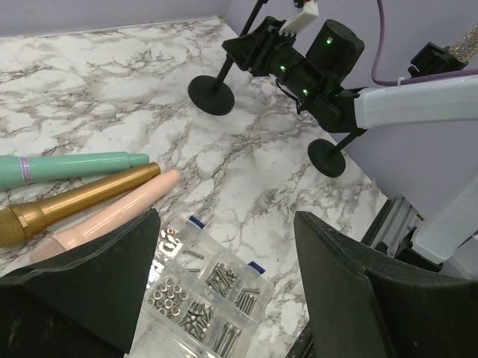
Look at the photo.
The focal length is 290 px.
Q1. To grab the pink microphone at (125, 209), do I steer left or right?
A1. left

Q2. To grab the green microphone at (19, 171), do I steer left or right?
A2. left

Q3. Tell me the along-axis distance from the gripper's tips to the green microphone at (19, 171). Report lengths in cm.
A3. 16.9 cm

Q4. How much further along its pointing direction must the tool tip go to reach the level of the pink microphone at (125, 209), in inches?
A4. 6.2 in

